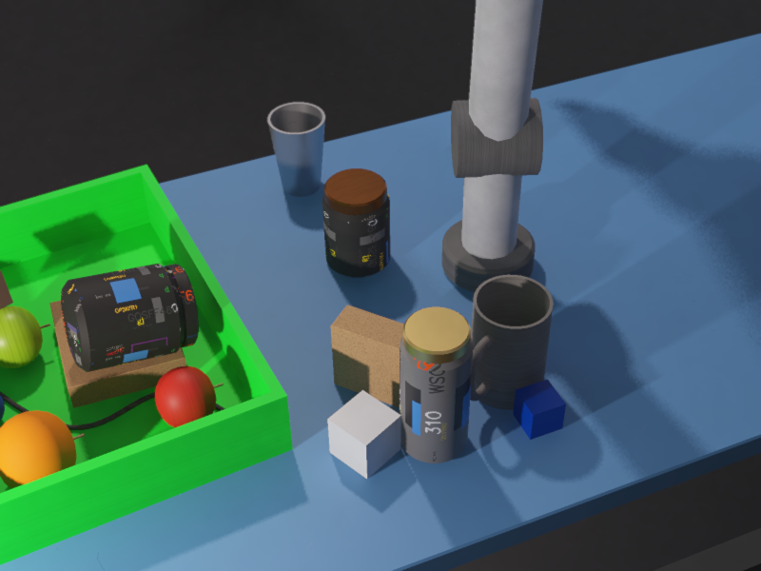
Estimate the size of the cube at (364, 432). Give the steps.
Real size ≈ 7.0 cm
Endpoints: (335, 412), (394, 454)
Size in the image = √((394 − 335)² + (454 − 412)²) = 72 px
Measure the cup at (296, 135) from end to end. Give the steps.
Real size ≈ 11.1 cm
Endpoints: (296, 102), (296, 196)
Size in the image = 196 − 102 = 94 px
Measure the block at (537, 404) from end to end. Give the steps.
Real size ≈ 4.8 cm
Endpoints: (530, 384), (547, 433)
Size in the image = √((547 − 530)² + (433 − 384)²) = 52 px
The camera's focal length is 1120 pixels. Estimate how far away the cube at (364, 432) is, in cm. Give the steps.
Distance from the camera = focal length × real size ÷ size in the image = 1120 × 7.0 ÷ 72 = 108.9 cm
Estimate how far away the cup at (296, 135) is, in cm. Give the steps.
Distance from the camera = focal length × real size ÷ size in the image = 1120 × 11.1 ÷ 94 = 132.3 cm
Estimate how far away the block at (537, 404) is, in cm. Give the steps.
Distance from the camera = focal length × real size ÷ size in the image = 1120 × 4.8 ÷ 52 = 103.4 cm
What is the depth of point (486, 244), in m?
1.194
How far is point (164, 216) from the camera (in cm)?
122.0
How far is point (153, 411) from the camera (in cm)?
109.5
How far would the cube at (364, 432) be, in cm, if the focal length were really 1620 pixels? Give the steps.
Distance from the camera = focal length × real size ÷ size in the image = 1620 × 7.0 ÷ 72 = 157.5 cm
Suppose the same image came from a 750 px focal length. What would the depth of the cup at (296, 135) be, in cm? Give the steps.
Distance from the camera = focal length × real size ÷ size in the image = 750 × 11.1 ÷ 94 = 88.6 cm
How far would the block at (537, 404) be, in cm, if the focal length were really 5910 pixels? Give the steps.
Distance from the camera = focal length × real size ÷ size in the image = 5910 × 4.8 ÷ 52 = 545.5 cm
